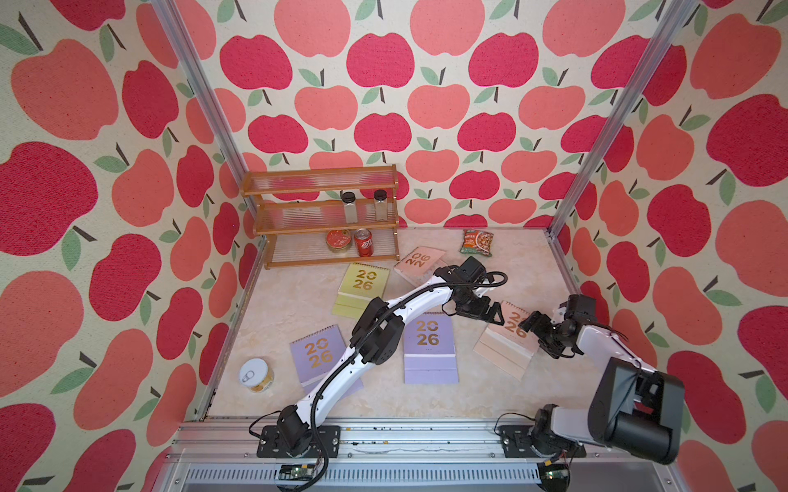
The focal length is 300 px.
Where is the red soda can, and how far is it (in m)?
(363, 235), 1.047 m
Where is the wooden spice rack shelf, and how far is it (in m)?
(340, 215), 1.008 m
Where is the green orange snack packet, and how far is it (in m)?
(473, 242), 1.159 m
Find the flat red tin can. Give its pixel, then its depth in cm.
(338, 240), 112.8 cm
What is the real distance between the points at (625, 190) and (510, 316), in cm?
49.9
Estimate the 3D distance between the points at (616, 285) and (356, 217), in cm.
84.3
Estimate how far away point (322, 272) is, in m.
1.098
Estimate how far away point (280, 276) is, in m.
1.090
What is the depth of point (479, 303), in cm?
86.7
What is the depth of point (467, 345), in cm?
91.6
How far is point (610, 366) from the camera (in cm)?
46.9
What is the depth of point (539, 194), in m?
1.146
